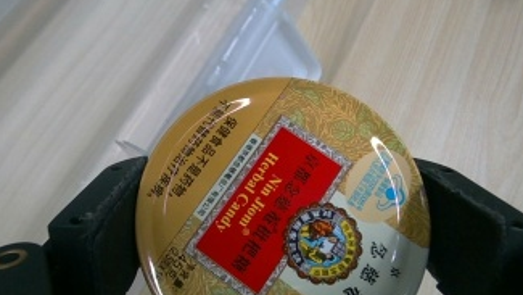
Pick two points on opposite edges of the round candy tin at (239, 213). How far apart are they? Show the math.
True size ≈ 6.6 cm
Endpoints: (137, 213), (427, 213)
Apparent size = 427 − 137 = 290 px
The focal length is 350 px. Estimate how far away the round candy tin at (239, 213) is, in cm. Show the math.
Distance = focal length × true size / apparent size = 350 × 6.6 / 290 = 8.0 cm
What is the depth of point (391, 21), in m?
0.270
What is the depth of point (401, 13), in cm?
27.3
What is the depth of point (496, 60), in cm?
25.7
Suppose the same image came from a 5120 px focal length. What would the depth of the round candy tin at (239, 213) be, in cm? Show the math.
Distance = focal length × true size / apparent size = 5120 × 6.6 / 290 = 116.5 cm
